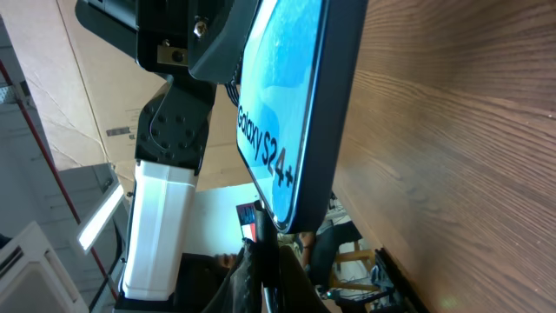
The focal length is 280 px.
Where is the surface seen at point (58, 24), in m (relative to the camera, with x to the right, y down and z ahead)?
(-0.570, -0.342, 0.733)

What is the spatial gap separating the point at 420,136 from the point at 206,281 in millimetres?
353

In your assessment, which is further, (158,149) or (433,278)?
(433,278)

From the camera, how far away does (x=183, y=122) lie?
230 mm

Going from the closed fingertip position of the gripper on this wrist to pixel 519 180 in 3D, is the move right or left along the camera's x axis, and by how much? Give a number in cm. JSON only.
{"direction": "right", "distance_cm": 22.6}

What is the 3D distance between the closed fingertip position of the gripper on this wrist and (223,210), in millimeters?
3604

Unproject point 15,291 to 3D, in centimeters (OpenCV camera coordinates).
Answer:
(-206.1, 107.9, 221.9)

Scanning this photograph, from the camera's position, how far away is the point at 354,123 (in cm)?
64.0

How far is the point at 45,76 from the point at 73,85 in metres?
0.069

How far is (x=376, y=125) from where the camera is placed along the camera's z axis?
0.527 meters

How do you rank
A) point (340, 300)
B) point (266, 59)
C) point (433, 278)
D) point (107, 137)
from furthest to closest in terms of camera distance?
point (107, 137) > point (340, 300) > point (433, 278) > point (266, 59)

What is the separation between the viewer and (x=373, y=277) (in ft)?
1.950

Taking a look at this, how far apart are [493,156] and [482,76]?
0.081 meters

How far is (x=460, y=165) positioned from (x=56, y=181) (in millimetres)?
4626

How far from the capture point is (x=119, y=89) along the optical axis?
0.832 m

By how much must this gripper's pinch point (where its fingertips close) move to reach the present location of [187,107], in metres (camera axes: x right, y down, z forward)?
(-0.071, -0.073, 0.131)

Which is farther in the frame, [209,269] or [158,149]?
[209,269]

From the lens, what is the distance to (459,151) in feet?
1.075

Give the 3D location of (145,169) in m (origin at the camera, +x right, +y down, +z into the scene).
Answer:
(-0.113, 0.013, 0.244)

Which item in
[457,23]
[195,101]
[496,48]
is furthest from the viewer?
[457,23]

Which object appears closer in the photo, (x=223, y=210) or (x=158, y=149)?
(x=158, y=149)

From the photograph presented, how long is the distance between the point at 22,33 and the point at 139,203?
797 mm

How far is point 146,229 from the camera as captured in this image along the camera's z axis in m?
0.270

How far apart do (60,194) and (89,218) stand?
830 millimetres

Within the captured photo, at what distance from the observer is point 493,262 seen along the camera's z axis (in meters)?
0.308

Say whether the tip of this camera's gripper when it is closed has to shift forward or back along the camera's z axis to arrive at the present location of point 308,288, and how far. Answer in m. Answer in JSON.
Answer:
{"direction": "back", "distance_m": 0.030}

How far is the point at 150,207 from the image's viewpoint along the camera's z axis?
26.1 centimetres
